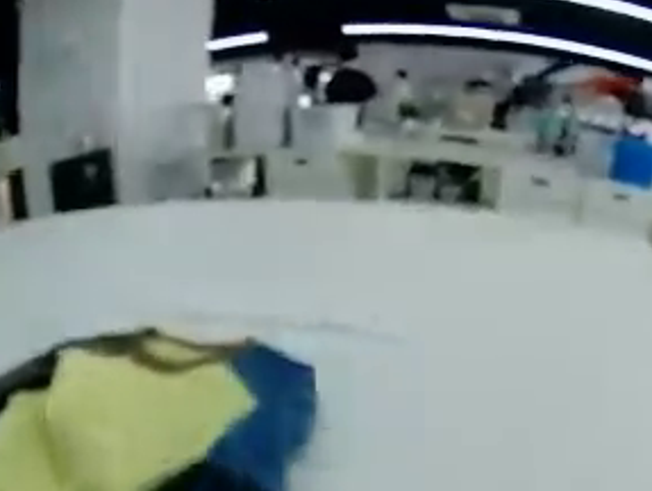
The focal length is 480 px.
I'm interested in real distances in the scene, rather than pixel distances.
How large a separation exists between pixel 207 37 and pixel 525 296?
11.154 ft

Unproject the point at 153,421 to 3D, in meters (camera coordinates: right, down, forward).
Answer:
(-0.137, 0.125, 0.335)

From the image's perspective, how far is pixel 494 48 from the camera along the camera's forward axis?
616.6 cm

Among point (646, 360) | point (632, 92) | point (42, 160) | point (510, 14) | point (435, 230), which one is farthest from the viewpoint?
point (510, 14)

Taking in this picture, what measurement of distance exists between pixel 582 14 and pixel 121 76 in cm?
527.3

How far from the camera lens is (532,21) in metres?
5.651

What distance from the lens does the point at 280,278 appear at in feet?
2.044

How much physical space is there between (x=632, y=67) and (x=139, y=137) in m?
6.329

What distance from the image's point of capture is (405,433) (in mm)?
313

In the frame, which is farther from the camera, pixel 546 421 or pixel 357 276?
pixel 357 276

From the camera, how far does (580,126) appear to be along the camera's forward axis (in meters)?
5.325

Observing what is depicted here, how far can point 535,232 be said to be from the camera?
85.5 cm

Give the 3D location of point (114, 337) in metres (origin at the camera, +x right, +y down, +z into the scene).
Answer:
(-0.231, 0.084, 0.478)

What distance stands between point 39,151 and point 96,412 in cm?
314.9

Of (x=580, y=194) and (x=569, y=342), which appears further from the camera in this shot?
(x=580, y=194)

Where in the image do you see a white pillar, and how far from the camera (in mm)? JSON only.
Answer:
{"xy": [116, 37], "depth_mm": 2495}

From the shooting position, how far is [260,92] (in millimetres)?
2467

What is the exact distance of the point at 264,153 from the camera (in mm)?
2535
